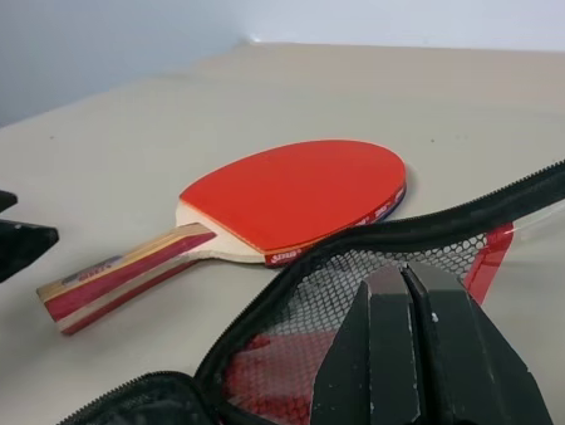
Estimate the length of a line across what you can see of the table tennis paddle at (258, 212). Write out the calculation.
Physical size: about 23.2 cm
Opposite edges: (41, 300), (398, 157)
Size in the image = sqrt((398 - 41)^2 + (300 - 157)^2) = 385 px
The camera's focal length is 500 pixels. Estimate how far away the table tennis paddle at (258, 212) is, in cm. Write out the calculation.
Distance = focal length * physical size / size in the image = 500 * 23.2 / 385 = 30.1 cm
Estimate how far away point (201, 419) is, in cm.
17.8
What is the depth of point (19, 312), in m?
0.272
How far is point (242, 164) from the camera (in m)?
0.363
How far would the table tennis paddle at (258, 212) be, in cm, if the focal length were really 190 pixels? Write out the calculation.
Distance = focal length * physical size / size in the image = 190 * 23.2 / 385 = 11.4 cm
